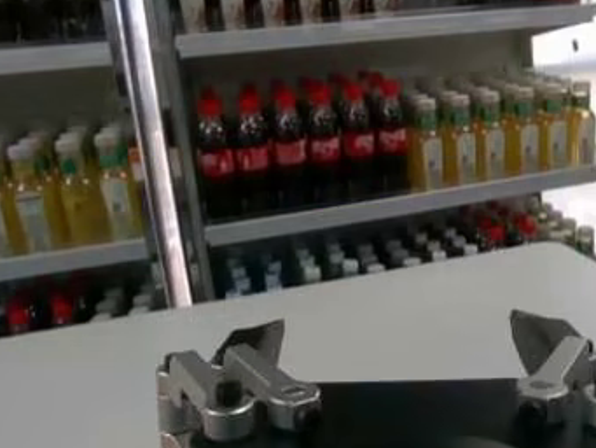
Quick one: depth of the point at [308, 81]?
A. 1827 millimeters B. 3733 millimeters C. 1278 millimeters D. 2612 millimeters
C

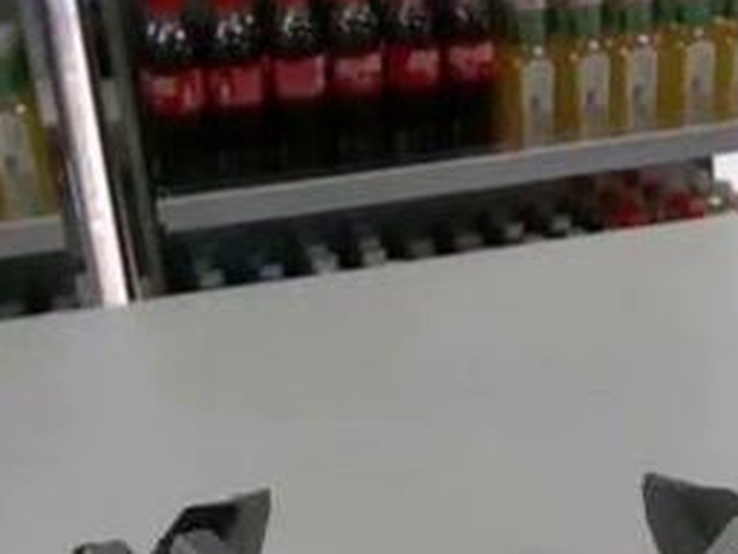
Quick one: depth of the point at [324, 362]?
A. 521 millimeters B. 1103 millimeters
A

